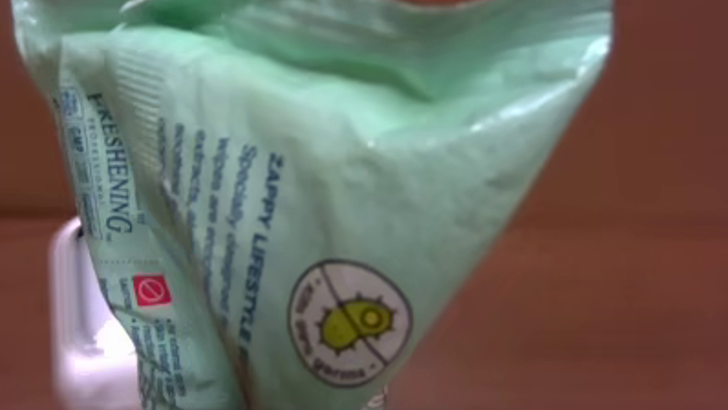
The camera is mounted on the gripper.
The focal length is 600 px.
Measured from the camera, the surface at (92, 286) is 36.3 cm away.
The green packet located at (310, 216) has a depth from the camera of 6.6 cm.
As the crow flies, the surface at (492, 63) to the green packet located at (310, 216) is 2.6 cm.
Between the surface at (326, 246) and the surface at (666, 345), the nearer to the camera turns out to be the surface at (326, 246).
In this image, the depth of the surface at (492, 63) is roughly 6.8 cm.
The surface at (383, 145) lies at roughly 6.5 cm from the camera.
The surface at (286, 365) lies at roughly 7.0 cm from the camera.
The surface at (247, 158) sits 6.8 cm from the camera.
